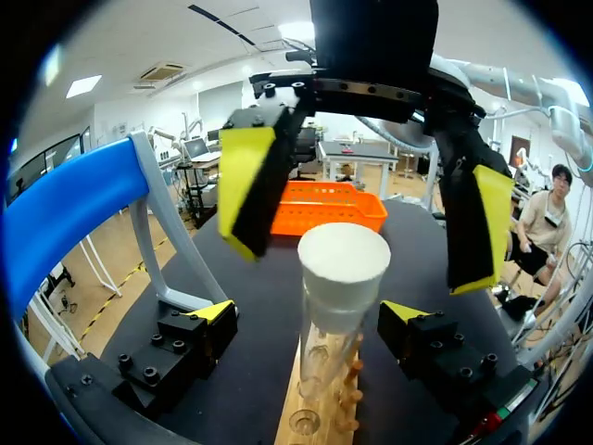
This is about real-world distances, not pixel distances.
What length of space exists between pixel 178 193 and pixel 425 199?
370.8 centimetres

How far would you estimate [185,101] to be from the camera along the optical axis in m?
4.101

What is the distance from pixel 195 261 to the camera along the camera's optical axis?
20.5 centimetres

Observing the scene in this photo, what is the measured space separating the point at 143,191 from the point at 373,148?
7.592 ft

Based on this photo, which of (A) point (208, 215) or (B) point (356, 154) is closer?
(B) point (356, 154)

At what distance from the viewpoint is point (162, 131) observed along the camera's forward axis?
1.787 metres

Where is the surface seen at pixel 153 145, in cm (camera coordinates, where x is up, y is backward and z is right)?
(113.9, -181.9, -200.4)

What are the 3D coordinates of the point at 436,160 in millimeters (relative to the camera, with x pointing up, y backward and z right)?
(833, -1833, 1542)

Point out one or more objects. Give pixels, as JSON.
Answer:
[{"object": "white stopper", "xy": [343, 263]}, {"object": "clear test tube", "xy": [325, 349]}]

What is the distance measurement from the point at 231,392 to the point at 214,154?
7.559 feet

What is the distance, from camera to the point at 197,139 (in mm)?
1853

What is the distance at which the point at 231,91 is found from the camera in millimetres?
4325

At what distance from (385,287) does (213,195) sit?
251.1 cm

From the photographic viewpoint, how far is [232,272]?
1.148 ft

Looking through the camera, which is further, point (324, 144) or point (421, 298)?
point (324, 144)

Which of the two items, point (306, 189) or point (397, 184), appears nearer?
point (306, 189)

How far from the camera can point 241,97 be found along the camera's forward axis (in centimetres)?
443.2

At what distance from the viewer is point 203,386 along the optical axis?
0.161 m
